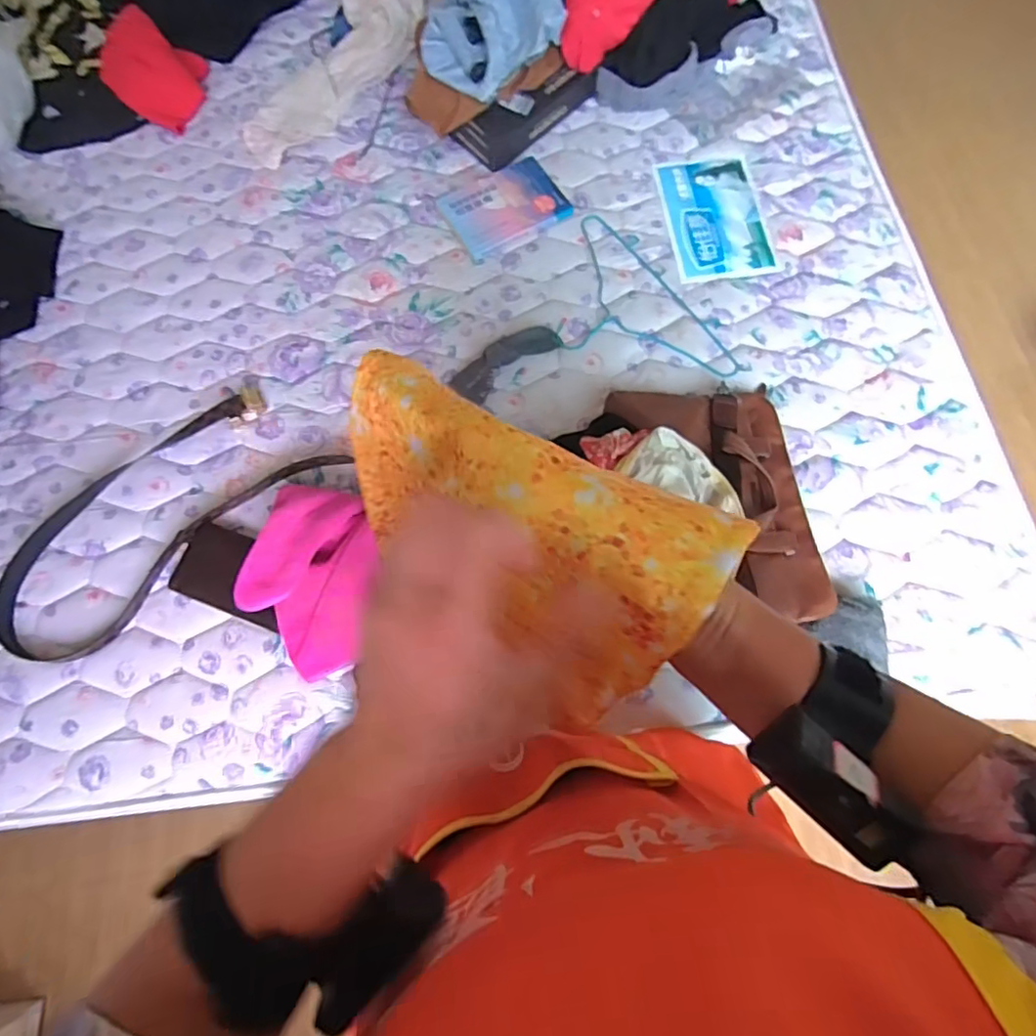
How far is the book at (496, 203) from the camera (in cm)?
105.9
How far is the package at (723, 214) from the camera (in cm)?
105.9
